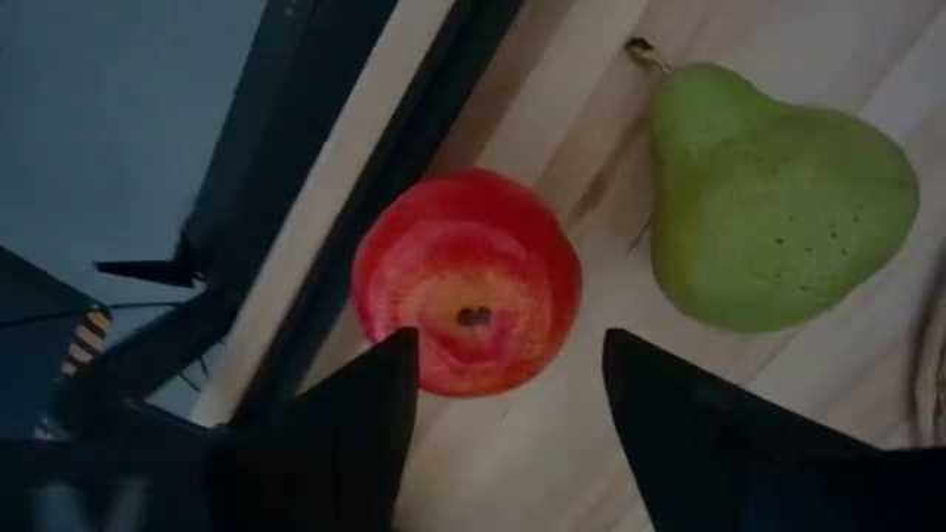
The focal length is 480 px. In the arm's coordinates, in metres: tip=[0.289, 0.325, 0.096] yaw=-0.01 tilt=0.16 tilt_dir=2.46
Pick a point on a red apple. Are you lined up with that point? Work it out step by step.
Red apple: pixel (467, 268)
Spot straight below the gripper: (524, 313)
Error right in the picture ≈ -0.015 m
Error up in the picture ≈ 0.013 m
Picture right, in the arm's axes = (cos(yaw), sin(yaw)) = (cos(-0.01), sin(-0.01)) = (1.000, -0.010)
Picture up, in the arm's axes = (-sin(yaw), cos(yaw)) = (0.010, 1.000)
Move = error right × picture right + error up × picture up = -0.015 × (1.000, -0.010) + 0.013 × (0.010, 1.000) = (-0.015, 0.013) m
Goal = tip + move = (0.289, 0.325) + (-0.015, 0.013) = (0.274, 0.338) m
Length of the move = √((-0.015)² + 0.013²) = 0.01985 m
Lined up (within 0.02 m)? 0.01985 < 0.02, so yes
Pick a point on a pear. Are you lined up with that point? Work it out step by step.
Pear: pixel (787, 207)
Spot straight below the gripper: (524, 313)
Error right in the picture ≈ 0.071 m
Error up in the picture ≈ 0.030 m
Picture right, in the arm's axes = (cos(yaw), sin(yaw)) = (cos(-0.01), sin(-0.01)) = (1.000, -0.010)
Picture up, in the arm's axes = (-sin(yaw), cos(yaw)) = (0.010, 1.000)
Move = error right × picture right + error up × picture up = 0.071 × (1.000, -0.010) + 0.030 × (0.010, 1.000) = (0.071, 0.029) m
Goal = tip + move = (0.289, 0.325) + (0.071, 0.029) = (0.360, 0.354) m
Length of the move = √(0.071² + 0.029²) = 0.077 m
Lined up (within 0.02 m)? 0.077 ≥ 0.02, so no
